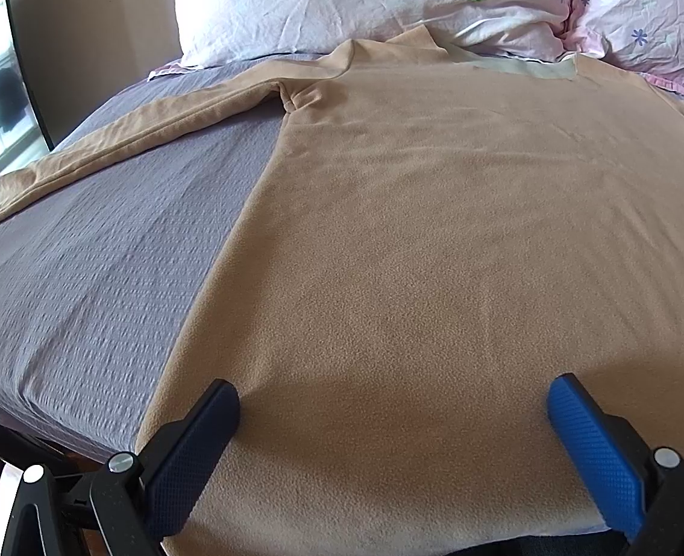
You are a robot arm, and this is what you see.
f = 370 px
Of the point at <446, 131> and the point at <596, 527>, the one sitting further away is the point at <446, 131>.
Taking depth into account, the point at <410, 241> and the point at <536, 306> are 61mm apart.
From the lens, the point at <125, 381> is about 133mm away.
